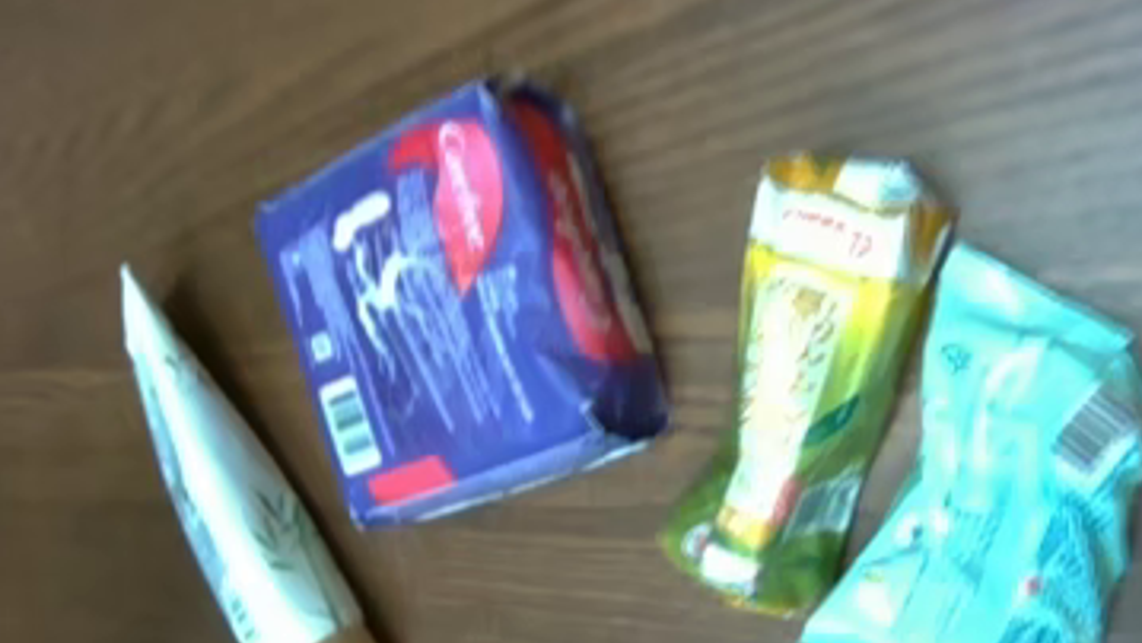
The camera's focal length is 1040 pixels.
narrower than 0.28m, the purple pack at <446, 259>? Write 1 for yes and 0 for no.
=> 1
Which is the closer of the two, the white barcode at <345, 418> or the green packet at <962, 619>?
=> the green packet
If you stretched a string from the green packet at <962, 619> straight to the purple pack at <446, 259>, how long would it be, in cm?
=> 19.5cm
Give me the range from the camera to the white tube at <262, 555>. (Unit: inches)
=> 16.9in
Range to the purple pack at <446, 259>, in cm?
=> 33.8cm
